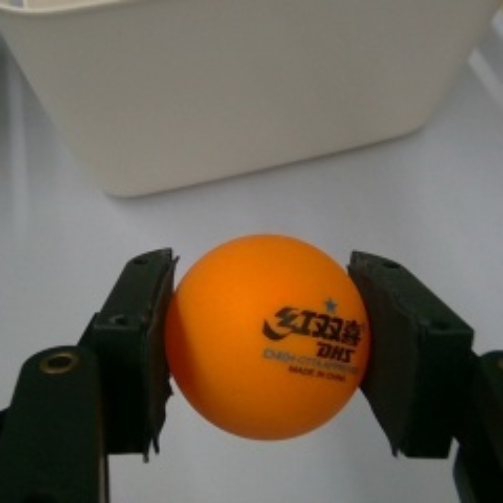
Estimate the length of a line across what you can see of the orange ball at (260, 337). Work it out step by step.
Actual size ≈ 3.2 cm
Endpoints: (166, 337), (369, 337)
Size in pixels = 369 − 166 = 203 px
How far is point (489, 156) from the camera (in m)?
0.309
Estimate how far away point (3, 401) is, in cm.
25.1
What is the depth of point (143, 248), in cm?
28.8
